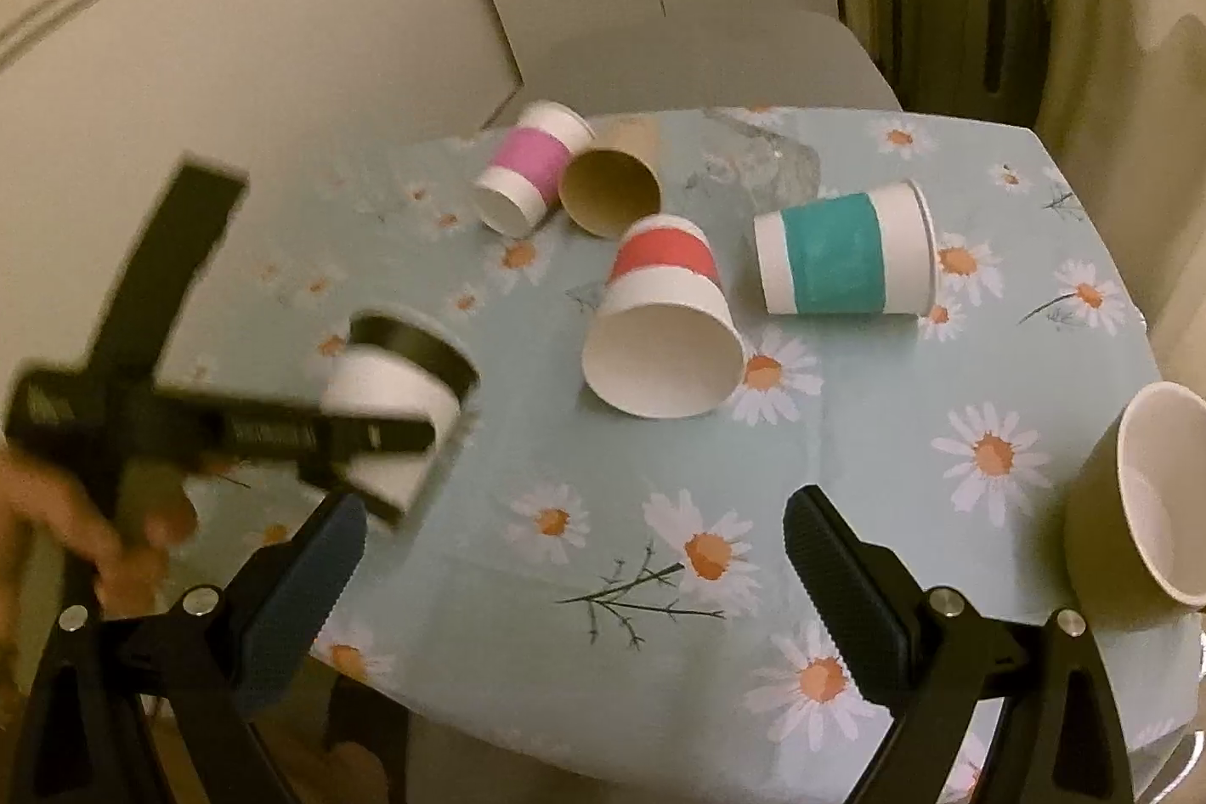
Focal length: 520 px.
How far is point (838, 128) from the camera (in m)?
0.374
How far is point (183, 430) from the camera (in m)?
0.123
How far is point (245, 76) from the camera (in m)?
0.705
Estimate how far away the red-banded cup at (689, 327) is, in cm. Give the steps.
Real size ≈ 6.4 cm
Endpoints: (604, 297), (743, 346)
Apparent size = √((743 - 604)² + (346 - 297)²) = 147 px
Depth = focal length · real size / apparent size = 520 · 6.4 / 147 = 22.6 cm
